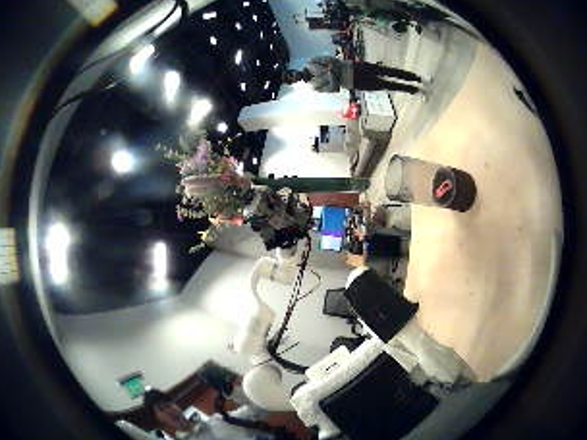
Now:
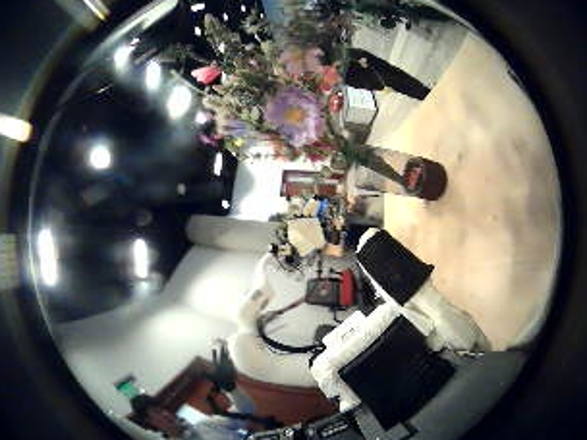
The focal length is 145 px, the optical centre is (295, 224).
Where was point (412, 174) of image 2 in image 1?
[442, 185]
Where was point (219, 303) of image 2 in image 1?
[235, 309]
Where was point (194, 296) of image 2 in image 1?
[210, 300]
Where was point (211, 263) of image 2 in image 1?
[230, 269]
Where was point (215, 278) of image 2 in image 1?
[233, 284]
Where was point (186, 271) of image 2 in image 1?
[204, 275]
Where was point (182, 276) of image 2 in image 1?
[200, 280]
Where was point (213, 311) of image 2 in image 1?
[229, 316]
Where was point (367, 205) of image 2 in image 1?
[389, 215]
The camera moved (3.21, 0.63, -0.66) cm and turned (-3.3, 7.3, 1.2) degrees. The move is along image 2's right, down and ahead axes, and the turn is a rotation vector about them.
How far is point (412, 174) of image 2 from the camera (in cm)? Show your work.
Same point in image 1: (442, 185)
Lens distortion: too large to triangulate
Depth ~ 28.2 cm
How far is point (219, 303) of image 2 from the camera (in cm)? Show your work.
Same point in image 1: (235, 309)
Lens distortion: too large to triangulate
Depth ~ 183.3 cm
